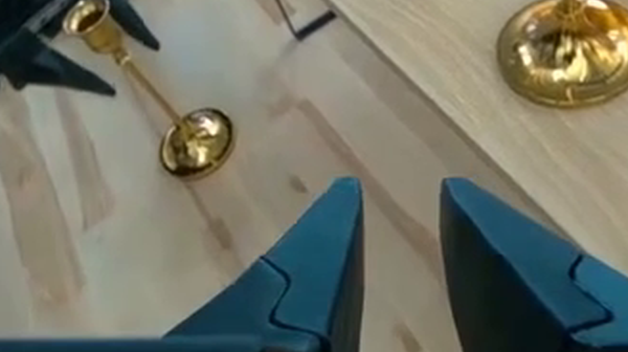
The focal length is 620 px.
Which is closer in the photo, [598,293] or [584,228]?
[598,293]

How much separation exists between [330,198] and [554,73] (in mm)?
204

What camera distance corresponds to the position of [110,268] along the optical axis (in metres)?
0.489

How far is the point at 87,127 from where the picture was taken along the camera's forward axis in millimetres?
581

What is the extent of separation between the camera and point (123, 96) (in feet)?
1.931

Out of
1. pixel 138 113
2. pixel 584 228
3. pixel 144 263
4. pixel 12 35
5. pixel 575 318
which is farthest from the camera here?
pixel 138 113

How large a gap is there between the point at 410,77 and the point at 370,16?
0.052m

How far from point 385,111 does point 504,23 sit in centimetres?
18.5

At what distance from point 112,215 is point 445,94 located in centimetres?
32.4

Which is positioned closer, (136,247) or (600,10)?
(600,10)

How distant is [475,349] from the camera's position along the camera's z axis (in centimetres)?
8.9

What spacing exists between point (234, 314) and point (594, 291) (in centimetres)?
3.8

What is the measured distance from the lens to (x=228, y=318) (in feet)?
0.208

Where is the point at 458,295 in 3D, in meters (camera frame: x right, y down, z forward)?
(0.022, 0.018, 0.095)

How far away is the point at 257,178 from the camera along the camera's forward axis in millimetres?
489

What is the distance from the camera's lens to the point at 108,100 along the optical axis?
23.32 inches

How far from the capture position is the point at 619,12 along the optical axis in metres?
0.272

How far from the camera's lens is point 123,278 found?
18.96 inches

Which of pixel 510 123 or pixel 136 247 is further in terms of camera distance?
pixel 136 247

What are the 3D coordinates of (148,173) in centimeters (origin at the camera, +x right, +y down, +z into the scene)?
(-13.6, -0.4, 52.7)

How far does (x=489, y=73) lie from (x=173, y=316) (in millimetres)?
282

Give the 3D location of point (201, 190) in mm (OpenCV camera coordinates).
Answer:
(-87, 10, 500)

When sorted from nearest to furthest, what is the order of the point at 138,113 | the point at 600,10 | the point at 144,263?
1. the point at 600,10
2. the point at 144,263
3. the point at 138,113
